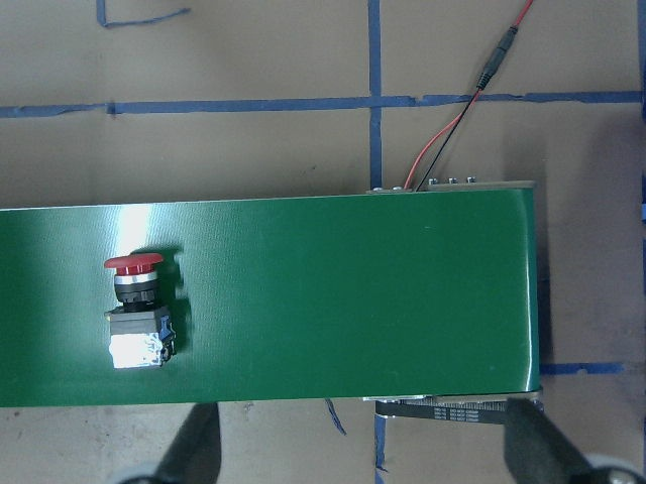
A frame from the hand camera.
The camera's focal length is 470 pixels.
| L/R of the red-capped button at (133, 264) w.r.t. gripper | left |
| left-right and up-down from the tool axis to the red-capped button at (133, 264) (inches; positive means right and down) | [-5.9, -0.9] |
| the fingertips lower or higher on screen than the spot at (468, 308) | lower |
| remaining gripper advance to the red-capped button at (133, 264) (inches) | 7.0 |
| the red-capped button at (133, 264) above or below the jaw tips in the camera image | above |
